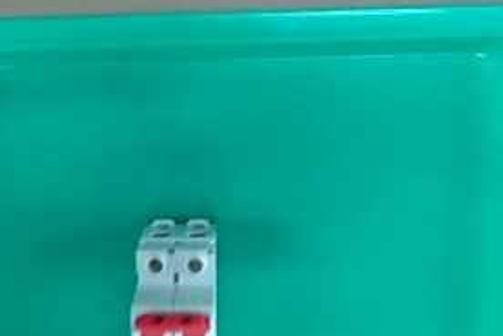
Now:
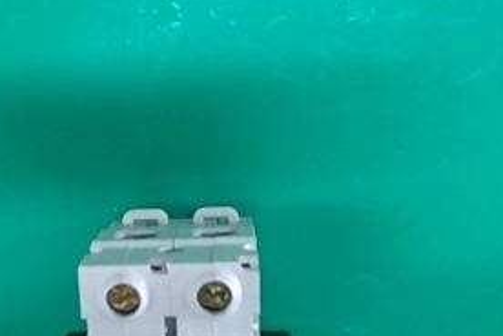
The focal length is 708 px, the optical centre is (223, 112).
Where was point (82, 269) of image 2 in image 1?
[137, 252]
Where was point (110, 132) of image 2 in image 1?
[143, 180]
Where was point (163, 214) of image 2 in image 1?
[172, 222]
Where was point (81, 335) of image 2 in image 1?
[136, 279]
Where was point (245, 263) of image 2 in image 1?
[209, 250]
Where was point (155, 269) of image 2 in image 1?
[169, 252]
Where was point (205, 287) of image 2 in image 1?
[191, 261]
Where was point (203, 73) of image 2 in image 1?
[192, 152]
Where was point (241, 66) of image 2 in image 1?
[211, 149]
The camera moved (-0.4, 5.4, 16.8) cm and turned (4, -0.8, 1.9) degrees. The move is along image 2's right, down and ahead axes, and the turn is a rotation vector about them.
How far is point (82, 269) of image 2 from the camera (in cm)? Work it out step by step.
Match in image 1: (137, 252)
Lens distortion: small
Corrected for the turn = (137, 252) rotated by (-4, 0.8, -1.9) degrees = (151, 307)
Parallax in x = 151 − 82 = 69 px
Pixels from centre = 151 − 223 = -72 px
Depth = (focal length × move right − pixels from centre × move ahead) / parallax = (708 × (-0.4) − (-72) × 16.8) / 69 = (-283.2 − (-1209.6)) / 69 = 926.4 / 69 = 13.4 cm
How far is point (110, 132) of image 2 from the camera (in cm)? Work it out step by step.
Match in image 1: (143, 180)
Lens distortion: small
Corrected for the turn = (143, 180) rotated by (-4, 0.8, -1.9) degrees = (155, 233)
Parallax in y = 233 − 132 = 101 px
Pixels from centre = 233 − 112 = 121 px
Depth = (focal length × move down − pixels from centre × move ahead) / parallax = (708 × 5.4 − 121 × 16.8) / 101 = (3823.2 − 2032.8) / 101 = 1790.4 / 101 = 17.7 cm
